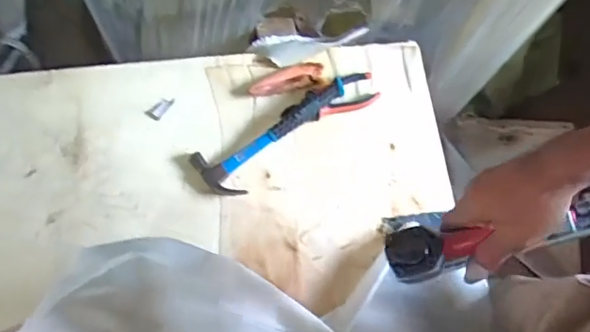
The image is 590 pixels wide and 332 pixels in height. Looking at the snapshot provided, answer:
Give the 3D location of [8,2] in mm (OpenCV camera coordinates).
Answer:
(-702, -400, 1155)

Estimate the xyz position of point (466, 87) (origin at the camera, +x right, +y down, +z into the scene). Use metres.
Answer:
(0.383, -0.176, 1.103)

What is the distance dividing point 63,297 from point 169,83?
0.44 meters

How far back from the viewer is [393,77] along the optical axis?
0.85m

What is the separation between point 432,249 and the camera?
471mm

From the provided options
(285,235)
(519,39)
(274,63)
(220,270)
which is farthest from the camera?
(519,39)

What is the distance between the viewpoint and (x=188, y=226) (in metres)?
0.76

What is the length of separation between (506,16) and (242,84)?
1.536 feet

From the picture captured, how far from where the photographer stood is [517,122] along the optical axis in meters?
1.33

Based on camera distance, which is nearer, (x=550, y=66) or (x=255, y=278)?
(x=255, y=278)

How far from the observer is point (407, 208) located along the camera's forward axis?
30.89 inches

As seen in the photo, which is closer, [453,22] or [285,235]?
[285,235]

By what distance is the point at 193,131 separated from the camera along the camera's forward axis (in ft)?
2.63

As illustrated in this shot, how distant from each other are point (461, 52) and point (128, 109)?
2.045 feet

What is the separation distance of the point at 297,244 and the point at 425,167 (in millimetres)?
246

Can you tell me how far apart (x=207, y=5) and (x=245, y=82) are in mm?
144

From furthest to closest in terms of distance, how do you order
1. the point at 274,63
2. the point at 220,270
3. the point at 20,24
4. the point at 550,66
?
1. the point at 550,66
2. the point at 20,24
3. the point at 274,63
4. the point at 220,270

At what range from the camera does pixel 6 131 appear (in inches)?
30.50

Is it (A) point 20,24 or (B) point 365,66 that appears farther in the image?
(A) point 20,24

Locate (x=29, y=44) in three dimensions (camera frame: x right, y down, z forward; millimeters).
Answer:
(-694, -318, 1237)

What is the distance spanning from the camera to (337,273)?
0.73 meters

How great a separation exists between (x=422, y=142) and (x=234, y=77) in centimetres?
33.4

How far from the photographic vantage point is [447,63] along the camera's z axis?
3.217 ft
